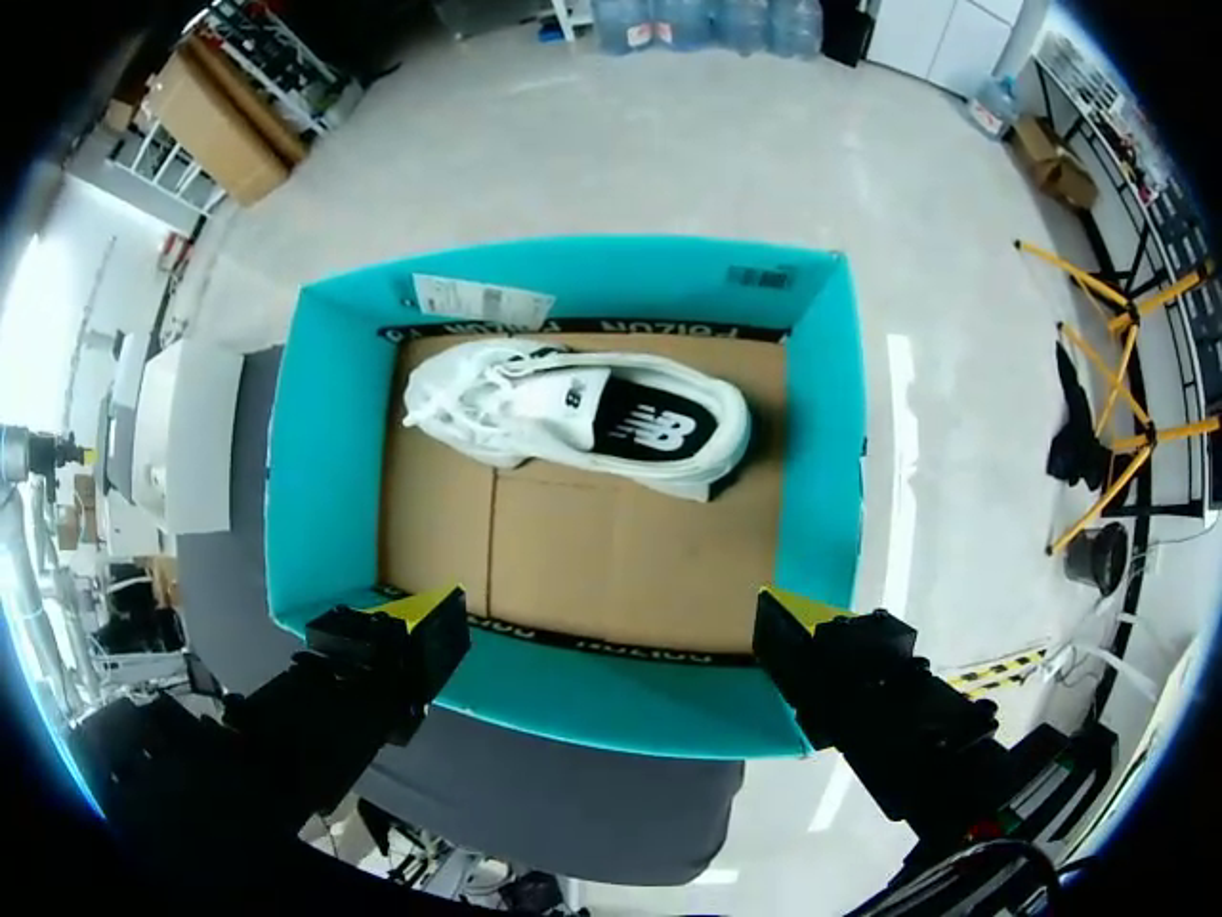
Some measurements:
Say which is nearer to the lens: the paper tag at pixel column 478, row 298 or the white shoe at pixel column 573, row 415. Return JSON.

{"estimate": "white shoe"}

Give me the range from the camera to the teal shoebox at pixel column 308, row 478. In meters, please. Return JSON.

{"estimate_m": 0.276}

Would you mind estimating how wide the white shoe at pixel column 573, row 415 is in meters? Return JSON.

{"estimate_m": 0.075}

